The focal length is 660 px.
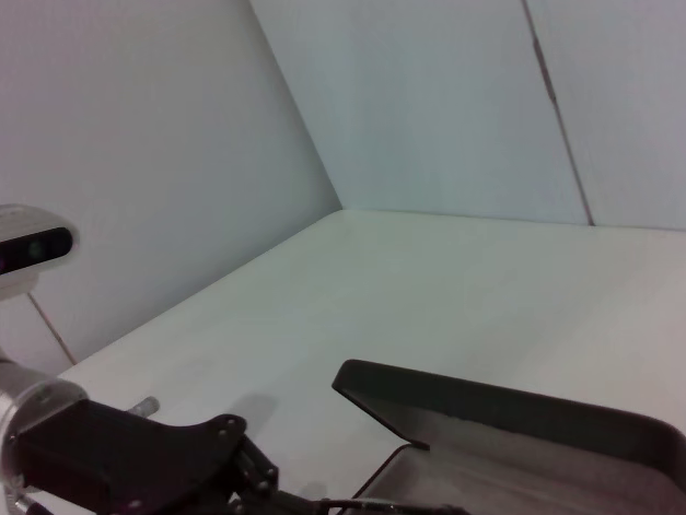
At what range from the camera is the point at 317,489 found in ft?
1.233

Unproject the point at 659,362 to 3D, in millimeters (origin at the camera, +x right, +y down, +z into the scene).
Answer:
(174, 58, 365)

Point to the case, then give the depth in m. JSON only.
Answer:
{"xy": [518, 406], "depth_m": 0.248}

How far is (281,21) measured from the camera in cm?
75.7

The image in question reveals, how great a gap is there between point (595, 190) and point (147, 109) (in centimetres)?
52.9

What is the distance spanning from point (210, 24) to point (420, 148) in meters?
0.338

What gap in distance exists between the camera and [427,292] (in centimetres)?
54.7

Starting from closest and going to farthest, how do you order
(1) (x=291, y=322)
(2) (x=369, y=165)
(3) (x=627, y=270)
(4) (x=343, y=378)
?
(4) (x=343, y=378) < (3) (x=627, y=270) < (1) (x=291, y=322) < (2) (x=369, y=165)

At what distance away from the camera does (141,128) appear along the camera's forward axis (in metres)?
0.797

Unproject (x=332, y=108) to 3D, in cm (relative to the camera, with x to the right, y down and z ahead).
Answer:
(-1.3, -17.1, 76.4)

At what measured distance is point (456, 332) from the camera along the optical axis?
0.472 metres

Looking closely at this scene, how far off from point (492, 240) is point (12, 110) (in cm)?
53.3

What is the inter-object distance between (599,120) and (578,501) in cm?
29.4

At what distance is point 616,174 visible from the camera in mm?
489

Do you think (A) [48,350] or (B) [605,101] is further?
(A) [48,350]

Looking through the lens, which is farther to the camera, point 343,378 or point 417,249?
point 417,249

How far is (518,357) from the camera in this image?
1.374 ft

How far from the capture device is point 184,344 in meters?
0.650
